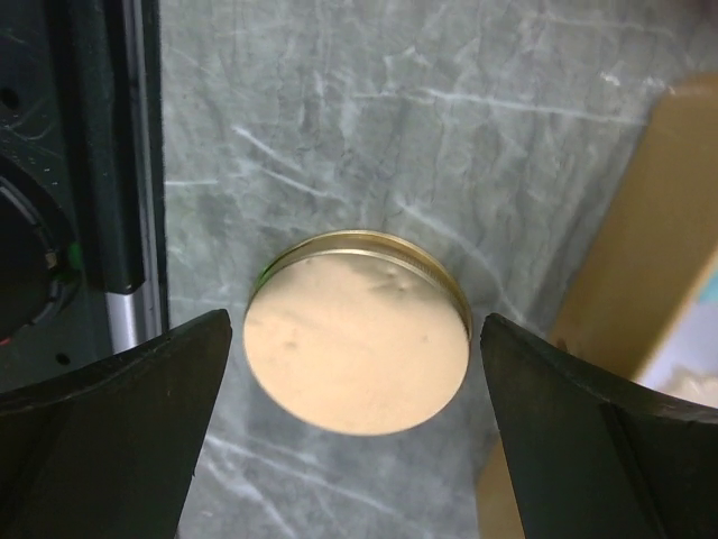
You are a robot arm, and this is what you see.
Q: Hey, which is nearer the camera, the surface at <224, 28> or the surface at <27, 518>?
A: The surface at <27, 518>.
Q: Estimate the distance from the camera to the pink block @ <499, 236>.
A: No pink block visible.
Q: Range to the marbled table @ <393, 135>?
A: 13.3 centimeters.
